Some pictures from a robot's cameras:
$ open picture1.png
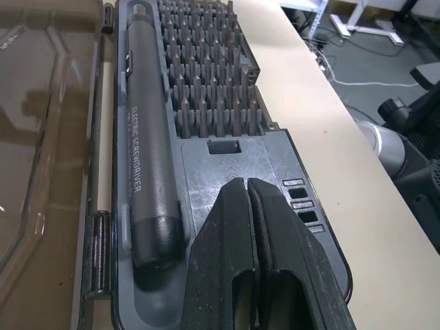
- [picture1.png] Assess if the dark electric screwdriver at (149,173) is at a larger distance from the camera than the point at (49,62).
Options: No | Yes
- No
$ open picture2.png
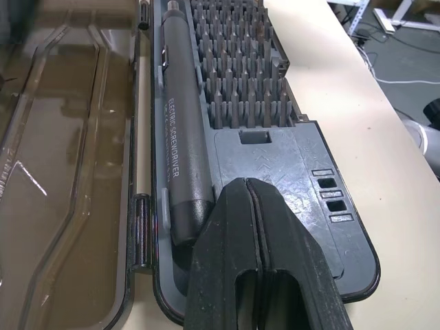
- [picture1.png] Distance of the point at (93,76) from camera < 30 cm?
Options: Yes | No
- Yes
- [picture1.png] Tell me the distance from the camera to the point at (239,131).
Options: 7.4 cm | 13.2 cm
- 13.2 cm
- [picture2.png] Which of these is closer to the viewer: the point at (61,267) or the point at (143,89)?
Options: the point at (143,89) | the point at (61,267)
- the point at (61,267)
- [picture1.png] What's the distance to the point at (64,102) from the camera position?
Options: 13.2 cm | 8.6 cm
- 13.2 cm
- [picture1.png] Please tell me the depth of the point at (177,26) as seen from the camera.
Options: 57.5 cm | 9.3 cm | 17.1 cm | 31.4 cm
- 17.1 cm
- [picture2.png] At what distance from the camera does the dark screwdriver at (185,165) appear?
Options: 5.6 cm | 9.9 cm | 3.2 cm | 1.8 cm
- 9.9 cm
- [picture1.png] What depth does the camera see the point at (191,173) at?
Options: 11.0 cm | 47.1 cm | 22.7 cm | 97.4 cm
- 11.0 cm
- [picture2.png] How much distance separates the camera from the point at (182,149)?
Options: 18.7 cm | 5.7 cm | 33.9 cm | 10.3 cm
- 10.3 cm
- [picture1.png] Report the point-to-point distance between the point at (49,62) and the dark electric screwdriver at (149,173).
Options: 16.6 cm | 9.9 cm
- 9.9 cm
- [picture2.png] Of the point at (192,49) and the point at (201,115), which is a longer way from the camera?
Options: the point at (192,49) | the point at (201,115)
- the point at (192,49)
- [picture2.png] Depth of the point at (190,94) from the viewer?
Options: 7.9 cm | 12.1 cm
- 12.1 cm
